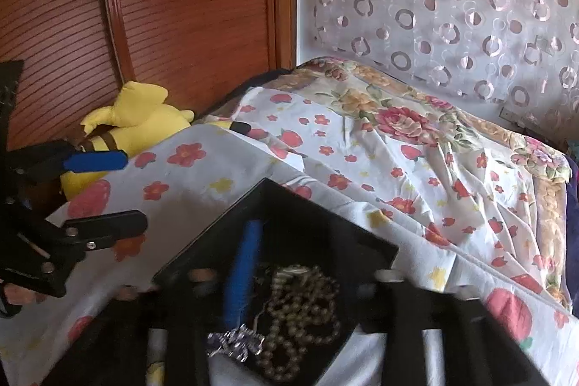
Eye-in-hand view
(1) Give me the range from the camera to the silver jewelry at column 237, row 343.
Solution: I'd say 15.7 cm.
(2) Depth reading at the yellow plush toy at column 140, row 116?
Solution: It's 55.0 cm away.
